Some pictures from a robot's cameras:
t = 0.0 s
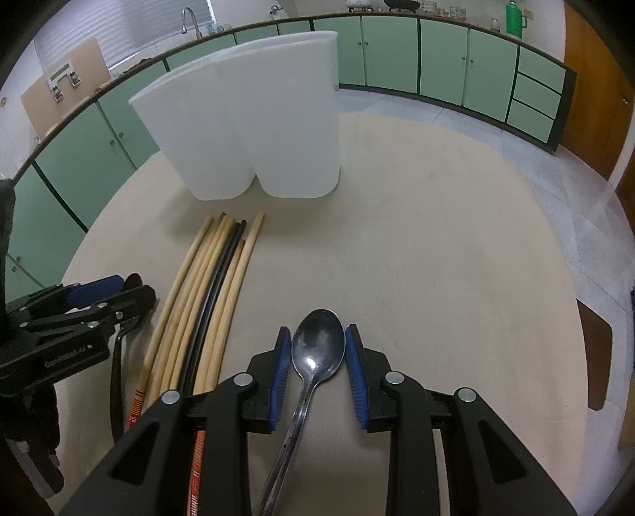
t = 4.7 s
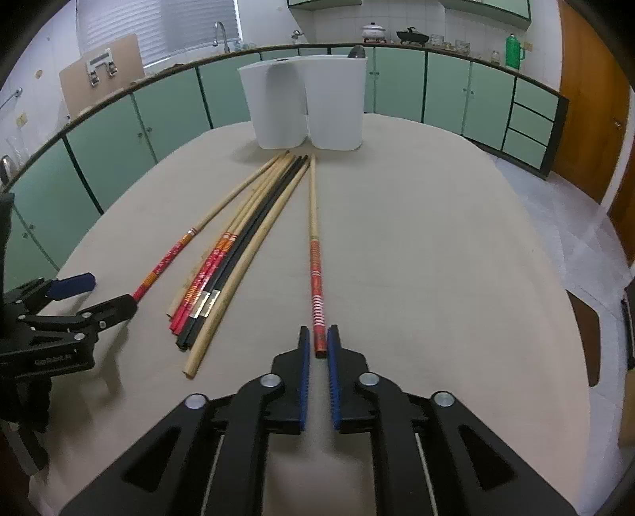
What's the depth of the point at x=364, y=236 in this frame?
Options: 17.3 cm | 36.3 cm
17.3 cm

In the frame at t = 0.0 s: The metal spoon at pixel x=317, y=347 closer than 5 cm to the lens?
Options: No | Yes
No

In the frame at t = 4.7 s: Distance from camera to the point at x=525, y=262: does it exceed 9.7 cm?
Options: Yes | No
Yes

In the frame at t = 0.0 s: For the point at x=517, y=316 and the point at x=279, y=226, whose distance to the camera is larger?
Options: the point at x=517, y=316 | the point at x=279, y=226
the point at x=279, y=226

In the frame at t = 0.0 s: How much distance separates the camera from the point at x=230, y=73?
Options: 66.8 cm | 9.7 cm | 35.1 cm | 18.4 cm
9.7 cm

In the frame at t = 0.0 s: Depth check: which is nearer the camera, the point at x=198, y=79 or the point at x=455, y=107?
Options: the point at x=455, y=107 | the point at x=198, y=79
the point at x=198, y=79

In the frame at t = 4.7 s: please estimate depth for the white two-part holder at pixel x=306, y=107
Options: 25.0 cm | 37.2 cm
25.0 cm

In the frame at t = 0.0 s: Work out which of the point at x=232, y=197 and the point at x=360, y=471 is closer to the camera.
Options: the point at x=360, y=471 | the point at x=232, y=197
the point at x=360, y=471

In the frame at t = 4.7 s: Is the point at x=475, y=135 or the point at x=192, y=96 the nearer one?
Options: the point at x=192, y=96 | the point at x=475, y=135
the point at x=192, y=96

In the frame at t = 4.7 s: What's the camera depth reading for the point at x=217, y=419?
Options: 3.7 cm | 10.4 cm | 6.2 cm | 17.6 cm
6.2 cm

